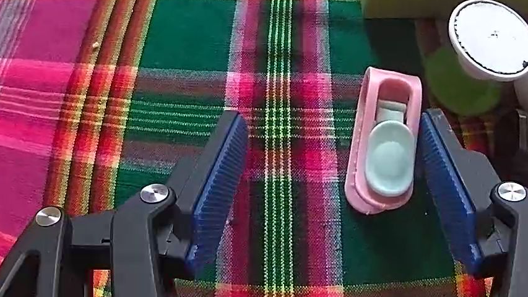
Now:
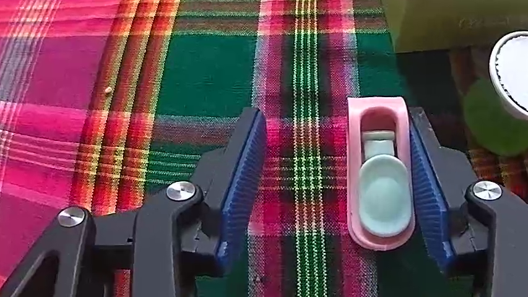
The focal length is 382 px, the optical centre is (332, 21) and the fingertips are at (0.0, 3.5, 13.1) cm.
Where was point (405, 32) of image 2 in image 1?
out of view
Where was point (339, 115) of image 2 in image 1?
[310, 72]
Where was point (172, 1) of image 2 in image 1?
out of view
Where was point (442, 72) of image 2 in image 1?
[407, 37]
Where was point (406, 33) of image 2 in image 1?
out of view
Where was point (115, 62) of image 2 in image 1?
[103, 21]
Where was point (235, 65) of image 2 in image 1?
[215, 25]
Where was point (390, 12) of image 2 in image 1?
out of view
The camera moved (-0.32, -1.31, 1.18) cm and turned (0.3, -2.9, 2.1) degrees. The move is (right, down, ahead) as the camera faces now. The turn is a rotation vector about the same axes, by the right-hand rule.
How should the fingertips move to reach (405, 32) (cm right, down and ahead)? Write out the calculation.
In image 1: out of view, so can't triangulate
Depth ~ 13.6 cm
Right of the camera = (x - centre x) * depth / focal length = (405 - 332) * 13.6 / 382 = 2.6 cm
Down from the camera = (y - centre y) * depth / focal length = (32 - 21) * 13.6 / 382 = 0.4 cm
Offset = (right, down, depth) - fingertips = (2.6, 0.4, 13.6) - (0.0, 3.5, 13.1) = (2.6, -3.1, 0.5) cm
Between the fingers? no
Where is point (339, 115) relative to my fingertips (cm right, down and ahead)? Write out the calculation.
In image 1: (310, 72)
Lens distortion: small
Corrected for the turn = (310, 72) rotated by (-0.3, 2.9, -2.1) degrees = (331, 74)
Parallax in y = 74 - 115 = -41 px
Pixels from centre = 74 - 21 = 53 px
Depth = (focal length * move down - pixels from centre * move ahead) / parallax = (382 * (-1.31) - 53 * 1.18) / (-41) = (-500.42 - 62.54) / (-41) = -562.96 / (-41) = 13.7 cm
Right of the camera = (x - centre x) * depth / focal length = (339 - 332) * 13.7 / 382 = 0.3 cm
Down from the camera = (y - centre y) * depth / focal length = (115 - 21) * 13.7 / 382 = 3.4 cm
Offset = (right, down, depth) - fingertips = (0.3, 3.4, 13.7) - (0.0, 3.5, 13.1) = (0.3, -0.1, 0.6) cm
Between the fingers? maybe
